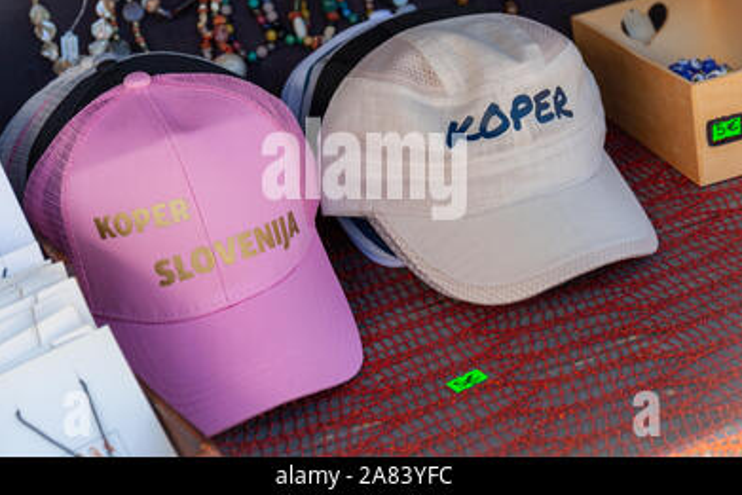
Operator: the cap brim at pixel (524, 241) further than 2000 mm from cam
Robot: No.
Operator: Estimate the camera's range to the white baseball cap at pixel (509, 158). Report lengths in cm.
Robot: Approximately 99.2 cm.
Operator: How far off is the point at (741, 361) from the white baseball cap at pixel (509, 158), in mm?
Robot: Approximately 189 mm.
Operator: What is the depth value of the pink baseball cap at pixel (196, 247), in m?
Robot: Approximately 0.923 m.
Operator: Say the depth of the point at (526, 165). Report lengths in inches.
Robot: Approximately 39.1 in.
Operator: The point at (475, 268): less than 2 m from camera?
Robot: Yes.
